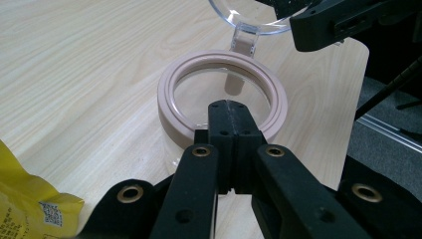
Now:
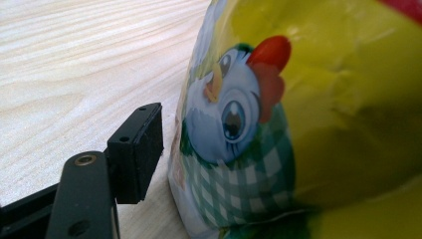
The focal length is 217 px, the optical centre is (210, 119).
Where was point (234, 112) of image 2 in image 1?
out of view
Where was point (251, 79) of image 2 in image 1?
out of view
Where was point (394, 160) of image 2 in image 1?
out of view
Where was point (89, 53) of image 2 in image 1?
out of view
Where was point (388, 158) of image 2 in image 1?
out of view
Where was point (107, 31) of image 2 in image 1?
out of view
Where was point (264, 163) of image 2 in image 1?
out of view
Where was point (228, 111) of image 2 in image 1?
out of view
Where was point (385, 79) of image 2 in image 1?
out of view
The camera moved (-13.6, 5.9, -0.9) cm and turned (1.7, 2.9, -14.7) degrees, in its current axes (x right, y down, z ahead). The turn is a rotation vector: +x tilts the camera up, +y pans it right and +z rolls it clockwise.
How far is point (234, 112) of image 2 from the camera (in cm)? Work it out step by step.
Match in image 1: out of view, so can't triangulate
Estimated depth ≈ 6.2 cm
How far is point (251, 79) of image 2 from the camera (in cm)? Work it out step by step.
Match in image 1: out of view, so can't triangulate
Estimated depth ≈ 5.7 cm
